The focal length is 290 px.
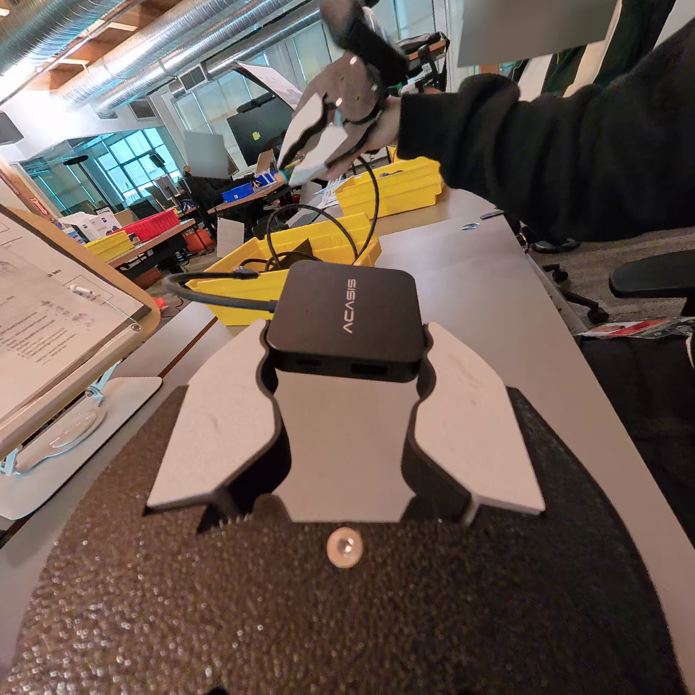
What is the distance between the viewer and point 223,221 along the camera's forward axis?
128.02 inches

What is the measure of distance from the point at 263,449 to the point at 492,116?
436mm

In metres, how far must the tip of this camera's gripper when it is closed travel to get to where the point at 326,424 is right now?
0.187

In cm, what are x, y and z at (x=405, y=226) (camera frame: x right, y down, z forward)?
(14.5, -30.4, 73.2)

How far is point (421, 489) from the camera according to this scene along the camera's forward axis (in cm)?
7.3

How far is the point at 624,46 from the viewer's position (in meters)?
0.770

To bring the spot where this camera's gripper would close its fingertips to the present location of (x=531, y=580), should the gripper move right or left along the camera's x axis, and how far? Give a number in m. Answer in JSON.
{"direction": "right", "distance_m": 0.029}

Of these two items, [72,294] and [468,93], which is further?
[72,294]

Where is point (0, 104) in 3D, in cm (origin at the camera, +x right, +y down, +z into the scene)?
(-473.6, -332.6, 398.4)

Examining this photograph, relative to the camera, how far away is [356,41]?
267mm

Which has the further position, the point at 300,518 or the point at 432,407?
the point at 300,518

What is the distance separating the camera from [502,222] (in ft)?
1.837

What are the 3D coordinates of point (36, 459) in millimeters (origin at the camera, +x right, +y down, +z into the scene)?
(-432, 155, 405)

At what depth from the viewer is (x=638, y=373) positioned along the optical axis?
11.59 inches

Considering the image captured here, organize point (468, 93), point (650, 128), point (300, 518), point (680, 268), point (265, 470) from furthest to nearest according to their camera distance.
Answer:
point (680, 268) → point (468, 93) → point (650, 128) → point (300, 518) → point (265, 470)

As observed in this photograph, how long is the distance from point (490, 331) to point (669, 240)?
6.663 feet

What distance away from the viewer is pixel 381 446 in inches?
10.45

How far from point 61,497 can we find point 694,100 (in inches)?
29.30

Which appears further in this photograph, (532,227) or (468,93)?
(532,227)

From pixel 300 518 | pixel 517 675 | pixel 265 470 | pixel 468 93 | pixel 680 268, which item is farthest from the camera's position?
pixel 680 268

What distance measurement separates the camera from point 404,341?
11.2 cm

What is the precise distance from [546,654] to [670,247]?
2248 millimetres

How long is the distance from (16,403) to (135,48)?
283.30 inches

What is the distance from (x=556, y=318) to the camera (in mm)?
321

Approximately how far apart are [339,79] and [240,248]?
1.225 ft

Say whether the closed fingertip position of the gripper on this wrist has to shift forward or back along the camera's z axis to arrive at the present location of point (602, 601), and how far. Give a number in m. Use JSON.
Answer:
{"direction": "back", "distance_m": 0.097}

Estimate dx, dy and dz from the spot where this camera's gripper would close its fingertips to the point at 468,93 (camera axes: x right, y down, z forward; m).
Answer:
(0.140, -0.281, 0.191)
